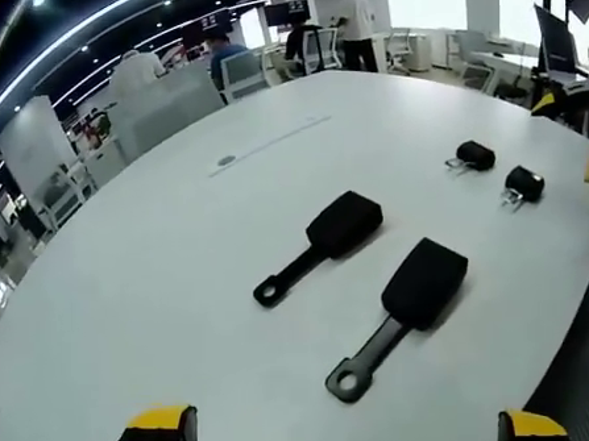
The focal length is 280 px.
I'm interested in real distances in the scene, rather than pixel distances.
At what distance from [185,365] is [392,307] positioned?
198 mm

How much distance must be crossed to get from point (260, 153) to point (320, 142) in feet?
0.362

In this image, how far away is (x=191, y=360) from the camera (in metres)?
0.229

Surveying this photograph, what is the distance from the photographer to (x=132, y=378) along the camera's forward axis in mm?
229

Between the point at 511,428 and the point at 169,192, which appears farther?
the point at 169,192

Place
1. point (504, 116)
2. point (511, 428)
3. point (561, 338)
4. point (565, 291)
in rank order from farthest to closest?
point (504, 116), point (565, 291), point (561, 338), point (511, 428)

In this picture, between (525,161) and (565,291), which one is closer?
(565,291)

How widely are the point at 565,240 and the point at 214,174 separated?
54.1 centimetres

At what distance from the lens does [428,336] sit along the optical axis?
18.6 centimetres

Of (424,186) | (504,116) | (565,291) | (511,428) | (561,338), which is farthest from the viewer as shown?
(504,116)

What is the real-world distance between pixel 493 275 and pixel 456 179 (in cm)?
15.8

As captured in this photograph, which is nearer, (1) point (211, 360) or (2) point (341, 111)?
(1) point (211, 360)

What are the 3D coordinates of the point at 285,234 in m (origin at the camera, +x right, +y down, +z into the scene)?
(-0.010, 0.016, 0.318)

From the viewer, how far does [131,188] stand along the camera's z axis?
23.85 inches

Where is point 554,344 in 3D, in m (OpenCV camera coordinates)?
(0.213, 0.092, 0.139)

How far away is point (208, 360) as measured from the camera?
225 mm

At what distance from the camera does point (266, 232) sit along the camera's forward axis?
0.329m

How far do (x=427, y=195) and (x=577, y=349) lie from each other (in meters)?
0.241

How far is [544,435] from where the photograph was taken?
0.042 metres

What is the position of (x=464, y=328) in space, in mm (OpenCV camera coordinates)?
(135, 83, 181)

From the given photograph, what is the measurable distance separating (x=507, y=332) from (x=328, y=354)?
0.153 m

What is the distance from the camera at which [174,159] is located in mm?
635

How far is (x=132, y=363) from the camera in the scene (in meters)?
0.243
